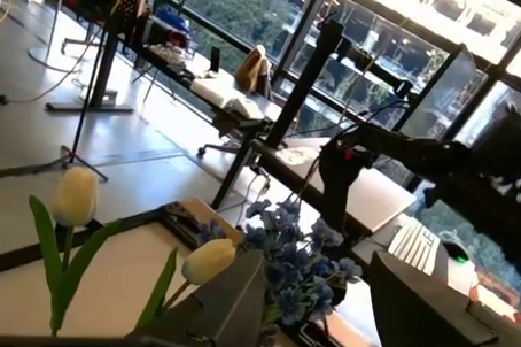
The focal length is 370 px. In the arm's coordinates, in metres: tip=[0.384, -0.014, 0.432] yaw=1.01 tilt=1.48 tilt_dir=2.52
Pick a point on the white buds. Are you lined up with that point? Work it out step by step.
White buds: pixel (77, 195)
Where the gripper would land if lowered straight down: below the image
Offset right in the image ≈ -0.115 m
Offset up in the image ≈ 0.165 m
Image right, in the arm's axes = (cos(yaw), sin(yaw)) = (cos(1.01), sin(1.01)) = (0.532, 0.847)
Image up, in the arm's axes = (-sin(yaw), cos(yaw)) = (-0.847, 0.532)
Move = offset right × image right + offset up × image up = -0.115 × (0.532, 0.847) + 0.165 × (-0.847, 0.532) = (-0.201, -0.010) m
Target = tip + move = (0.384, -0.014) + (-0.201, -0.010) = (0.183, -0.024) m
Distance to move = √((-0.201)² + (-0.010)²) = 0.201 m
Lined up (within 0.02 m)? 0.201 ≥ 0.02, so no
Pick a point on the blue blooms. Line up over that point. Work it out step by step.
Blue blooms: pixel (294, 254)
Where the gripper would land if lowered straight down: below the image
Offset right in the image ≈ 0.088 m
Offset up in the image ≈ 0.250 m
Image right, in the arm's axes = (cos(yaw), sin(yaw)) = (cos(1.01), sin(1.01)) = (0.532, 0.847)
Image up, in the arm's axes = (-sin(yaw), cos(yaw)) = (-0.847, 0.532)
Move = offset right × image right + offset up × image up = 0.088 × (0.532, 0.847) + 0.250 × (-0.847, 0.532) = (-0.165, 0.208) m
Target = tip + move = (0.384, -0.014) + (-0.165, 0.208) = (0.219, 0.194) m
Distance to move = √((-0.165)² + 0.208²) = 0.265 m
Lined up before the move (within 0.02 m)? 0.265 ≥ 0.02, so no
